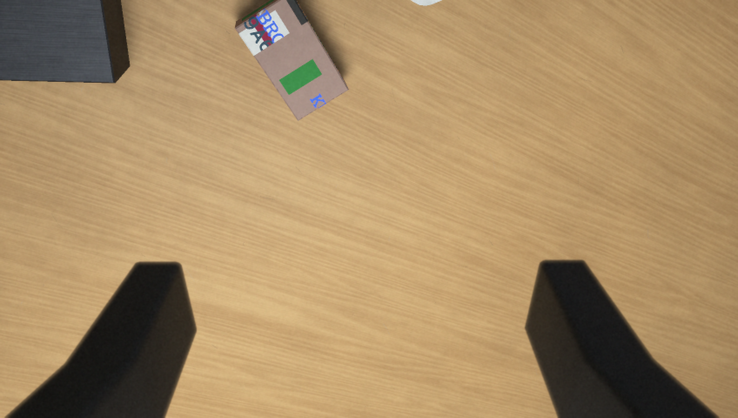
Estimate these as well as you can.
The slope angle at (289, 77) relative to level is 0°.
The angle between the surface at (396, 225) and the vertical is 90°.
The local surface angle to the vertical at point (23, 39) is 90°.
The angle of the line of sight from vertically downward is 31°.
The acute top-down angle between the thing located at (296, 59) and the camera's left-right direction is 61°.
